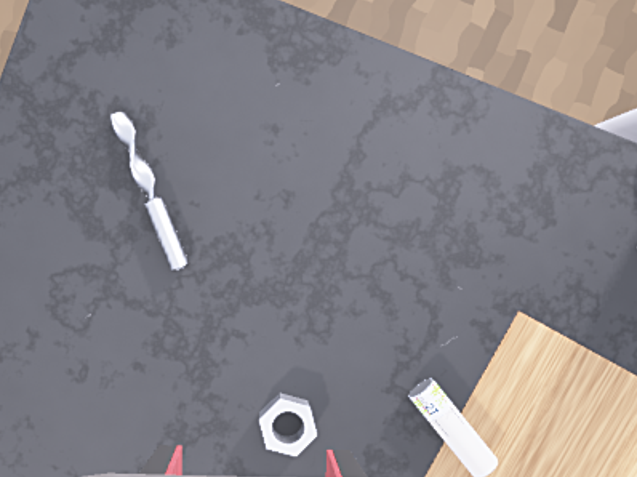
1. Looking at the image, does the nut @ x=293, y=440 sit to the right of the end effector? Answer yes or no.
yes
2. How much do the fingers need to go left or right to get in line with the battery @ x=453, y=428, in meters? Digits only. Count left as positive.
-0.120
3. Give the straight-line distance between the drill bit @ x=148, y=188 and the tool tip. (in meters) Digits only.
0.247
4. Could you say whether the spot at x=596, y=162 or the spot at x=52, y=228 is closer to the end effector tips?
spot at x=52, y=228
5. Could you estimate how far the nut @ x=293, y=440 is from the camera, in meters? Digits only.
0.380
